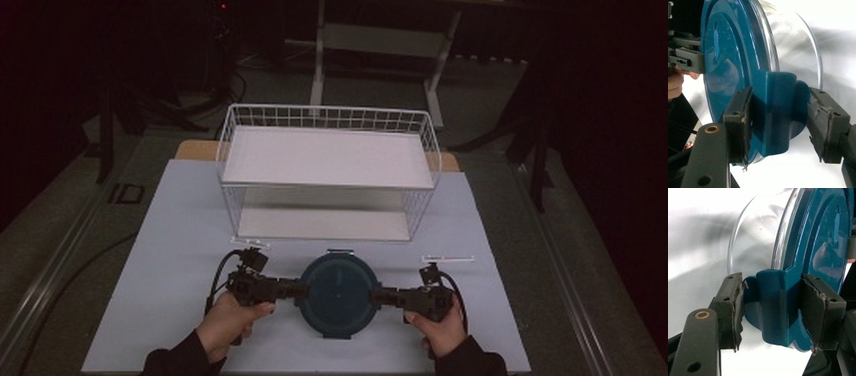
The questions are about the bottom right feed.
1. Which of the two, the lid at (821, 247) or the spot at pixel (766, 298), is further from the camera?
When the lid at (821, 247) and the spot at pixel (766, 298) are compared by camera distance, the farther is the lid at (821, 247).
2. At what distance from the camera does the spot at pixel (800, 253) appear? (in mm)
The distance from the camera to the spot at pixel (800, 253) is 96 mm.
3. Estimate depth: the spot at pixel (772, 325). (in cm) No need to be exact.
From the lens, the spot at pixel (772, 325) is about 10 cm away.
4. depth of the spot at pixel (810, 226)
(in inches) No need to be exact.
Along the camera's viewing axis, the spot at pixel (810, 226) is 4 in out.
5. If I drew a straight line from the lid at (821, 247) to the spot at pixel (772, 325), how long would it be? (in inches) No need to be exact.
distance from the lid at (821, 247) to the spot at pixel (772, 325) is roughly 3 in
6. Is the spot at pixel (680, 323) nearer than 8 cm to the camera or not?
No.
